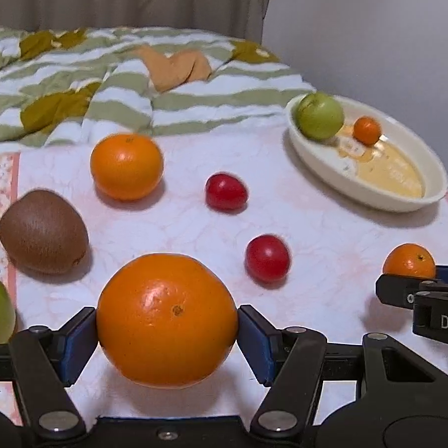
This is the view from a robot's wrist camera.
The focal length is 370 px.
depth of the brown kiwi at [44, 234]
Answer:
The camera is 21.9 cm from the brown kiwi at [44, 234].
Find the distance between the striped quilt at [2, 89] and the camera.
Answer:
Maybe 74.6 cm.
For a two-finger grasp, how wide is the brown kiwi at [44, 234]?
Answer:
roughly 5.2 cm
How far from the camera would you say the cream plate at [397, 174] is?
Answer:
About 36.3 cm from the camera.
